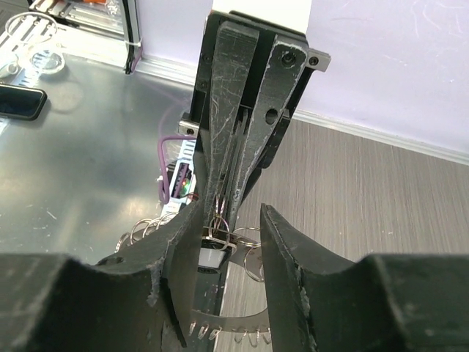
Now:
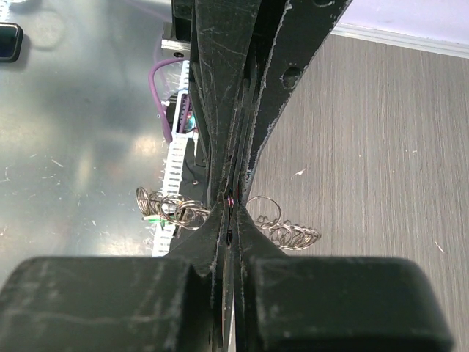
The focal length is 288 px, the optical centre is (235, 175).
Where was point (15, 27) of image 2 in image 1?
[41, 92]
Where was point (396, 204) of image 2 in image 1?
hidden
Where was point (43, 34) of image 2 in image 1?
[64, 100]
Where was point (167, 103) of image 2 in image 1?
[166, 169]
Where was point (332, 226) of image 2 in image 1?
hidden
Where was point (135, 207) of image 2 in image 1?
hidden
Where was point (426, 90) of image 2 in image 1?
[398, 179]
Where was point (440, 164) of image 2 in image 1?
[415, 247]
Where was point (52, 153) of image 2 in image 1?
[48, 205]
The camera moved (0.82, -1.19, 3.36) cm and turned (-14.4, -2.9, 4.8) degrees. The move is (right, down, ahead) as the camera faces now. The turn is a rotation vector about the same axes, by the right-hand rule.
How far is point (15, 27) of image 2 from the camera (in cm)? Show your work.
Match in image 1: (41, 92)
Lens distortion: small
Without the rotation = (41, 92) rotated by (14.4, 2.9, -4.8) degrees = (33, 28)
Disparity in x = 33 - 15 = 18 px
Pixels from centre = 33 - 235 = -202 px
Depth = (focal length · move right - pixels from centre · move ahead) / disparity = (288 · 0.82 - (-202) · 3.36) / 18 = (236.16 - (-678.72)) / 18 = 914.88 / 18 = 50.8 cm
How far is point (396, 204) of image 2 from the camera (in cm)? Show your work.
Match in image 1: hidden, so can't triangulate
Depth ≈ 53.7 cm
